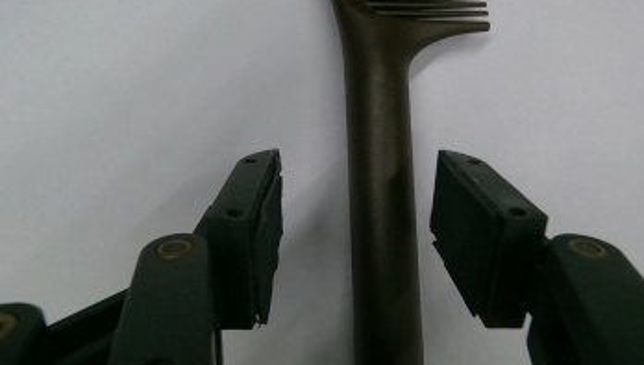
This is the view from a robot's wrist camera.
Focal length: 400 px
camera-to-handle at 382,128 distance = 0.112 m
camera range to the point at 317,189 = 0.128 m
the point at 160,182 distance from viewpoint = 0.130 m
